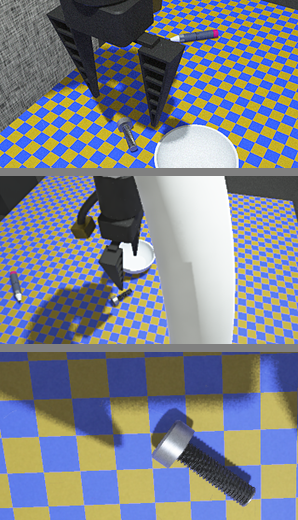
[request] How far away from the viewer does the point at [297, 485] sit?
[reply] 19.5 cm.
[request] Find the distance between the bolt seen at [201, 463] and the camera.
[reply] 18.5 cm.
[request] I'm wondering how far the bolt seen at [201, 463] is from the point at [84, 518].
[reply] 7.4 cm.
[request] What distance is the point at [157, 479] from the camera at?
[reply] 20.6 cm.
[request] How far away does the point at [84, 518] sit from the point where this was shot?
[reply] 21.6 cm.
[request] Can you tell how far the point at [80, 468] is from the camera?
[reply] 21.1 cm.
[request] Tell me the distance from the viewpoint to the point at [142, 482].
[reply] 20.8 cm.
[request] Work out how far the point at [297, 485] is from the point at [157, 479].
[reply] 7.4 cm.
